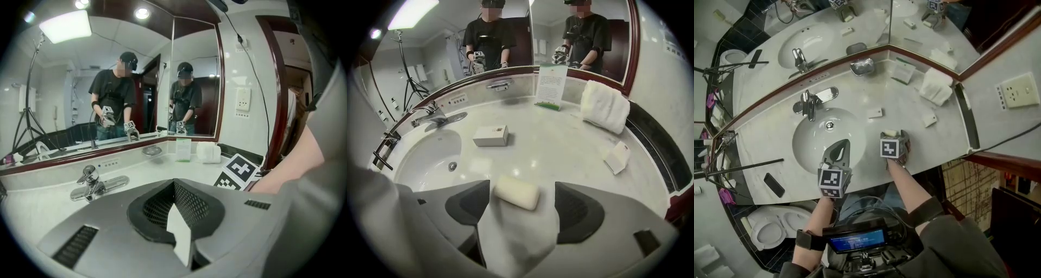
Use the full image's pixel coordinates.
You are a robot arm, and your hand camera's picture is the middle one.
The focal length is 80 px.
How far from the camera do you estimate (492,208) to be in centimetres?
8.9

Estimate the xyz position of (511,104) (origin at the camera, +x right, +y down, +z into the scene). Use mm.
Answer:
(-43, -149, 312)

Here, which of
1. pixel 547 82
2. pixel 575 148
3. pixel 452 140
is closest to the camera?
pixel 575 148

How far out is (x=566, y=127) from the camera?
0.19 metres

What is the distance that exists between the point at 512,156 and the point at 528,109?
0.607 ft

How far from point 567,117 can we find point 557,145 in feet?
0.41

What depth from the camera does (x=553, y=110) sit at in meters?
0.25

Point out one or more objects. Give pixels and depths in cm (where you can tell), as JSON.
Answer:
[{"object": "folded white towel", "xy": [604, 106]}, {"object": "small white box", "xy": [490, 136], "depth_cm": 15.0}, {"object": "printed card", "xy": [551, 86], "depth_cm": 22.3}]

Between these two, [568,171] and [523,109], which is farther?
[523,109]

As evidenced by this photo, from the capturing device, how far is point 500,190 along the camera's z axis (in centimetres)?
9.1

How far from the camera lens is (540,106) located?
274 mm

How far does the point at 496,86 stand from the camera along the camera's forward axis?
24.5 centimetres

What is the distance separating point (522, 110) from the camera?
0.875ft

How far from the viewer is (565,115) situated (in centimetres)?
22.9

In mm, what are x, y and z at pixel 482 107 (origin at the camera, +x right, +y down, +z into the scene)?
(-170, -147, 324)

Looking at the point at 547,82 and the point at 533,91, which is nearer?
the point at 547,82

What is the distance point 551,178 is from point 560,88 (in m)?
0.25

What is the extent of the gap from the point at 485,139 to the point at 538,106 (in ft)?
0.72
